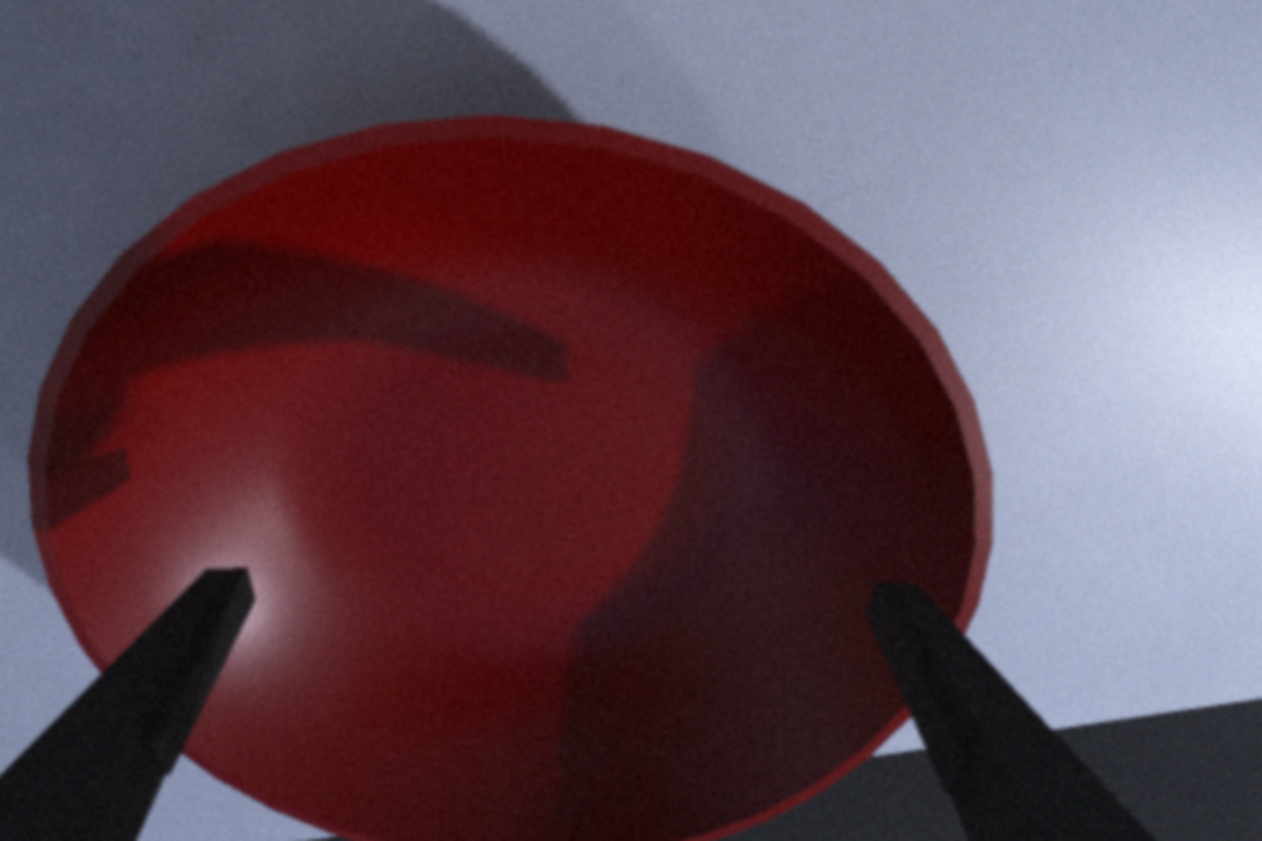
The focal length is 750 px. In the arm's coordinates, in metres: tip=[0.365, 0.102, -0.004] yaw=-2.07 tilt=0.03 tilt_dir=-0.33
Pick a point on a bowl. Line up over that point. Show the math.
Bowl: pixel (514, 484)
Where the gripper would land: (563, 441)
Offset right in the picture ≈ -0.011 m
Offset up in the picture ≈ -0.013 m
Picture right, in the arm's axes = (cos(yaw), sin(yaw)) = (cos(-2.07), sin(-2.07)) = (-0.479, -0.878)
Picture up, in the arm's axes = (-sin(yaw), cos(yaw)) = (0.878, -0.479)
Move = offset right × picture right + offset up × picture up = -0.011 × (-0.479, -0.878) + (-0.013) × (0.878, -0.479) = (-0.006, 0.016) m
Target = tip + move = (0.365, 0.102) + (-0.006, 0.016) = (0.359, 0.118) m
Distance to move = √((-0.006)² + 0.016²) = 0.017 m
Lined up already (within 0.02 m)? 0.017 < 0.02, so yes
